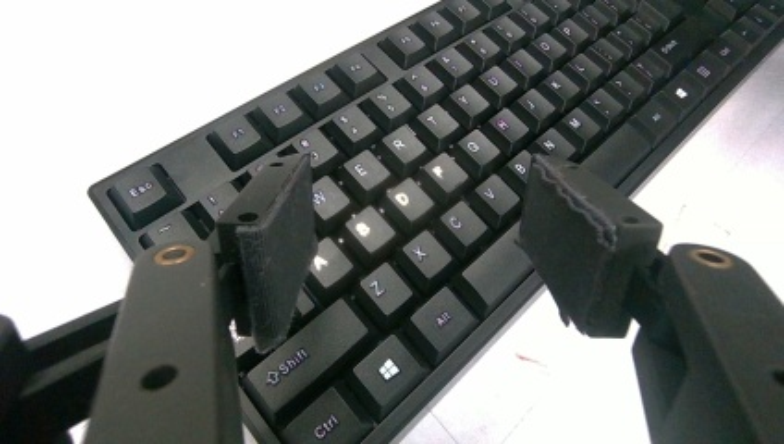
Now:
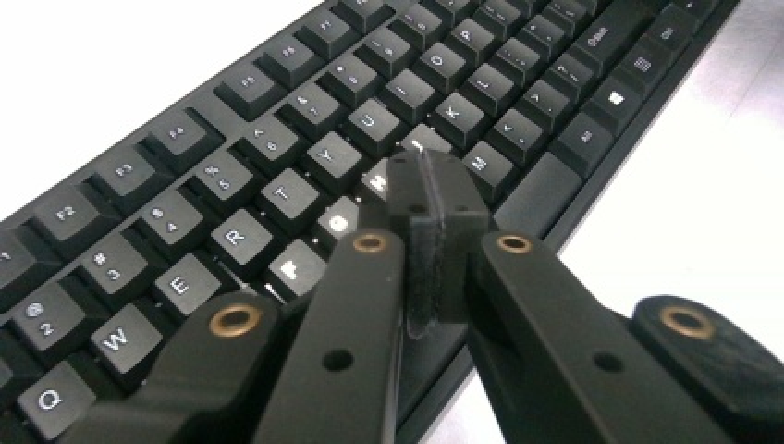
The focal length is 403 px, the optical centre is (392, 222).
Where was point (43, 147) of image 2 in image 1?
[236, 71]
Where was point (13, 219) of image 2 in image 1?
[240, 110]
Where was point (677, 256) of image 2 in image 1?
[718, 222]
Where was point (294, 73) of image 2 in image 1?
[439, 39]
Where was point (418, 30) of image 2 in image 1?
[531, 22]
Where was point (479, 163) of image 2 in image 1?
[575, 123]
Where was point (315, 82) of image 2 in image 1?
[454, 48]
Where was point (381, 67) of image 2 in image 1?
[503, 45]
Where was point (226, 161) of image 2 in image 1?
[392, 92]
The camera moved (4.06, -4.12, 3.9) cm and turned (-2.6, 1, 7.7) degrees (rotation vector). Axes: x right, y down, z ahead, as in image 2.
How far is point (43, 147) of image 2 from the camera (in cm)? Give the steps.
Match in image 1: (236, 71)
Lens distortion: small
With the camera's turn undone = (236, 71) rotated by (2.6, -1, -7.7) degrees = (205, 72)
Disparity in x = 205 − 43 = 162 px
Pixels from centre = 205 − 392 = -187 px
Depth = (focal length × move right − pixels from centre × move ahead) / disparity = (403 × 4.06 − (-187) × 3.9) / 162 = (1636.18 − (-729.3)) / 162 = 2365.48 / 162 = 14.6 cm
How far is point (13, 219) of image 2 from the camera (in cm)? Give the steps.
Match in image 1: (240, 110)
Lens distortion: small
With the camera's turn undone = (240, 110) rotated by (2.6, -1, -7.7) degrees = (215, 112)
Disparity in x = 215 − 13 = 202 px
Pixels from centre = 215 − 392 = -177 px
Depth = (focal length × move right − pixels from centre × move ahead) / disparity = (403 × 4.06 − (-177) × 3.9) / 202 = (1636.18 − (-690.3)) / 202 = 2326.48 / 202 = 11.5 cm
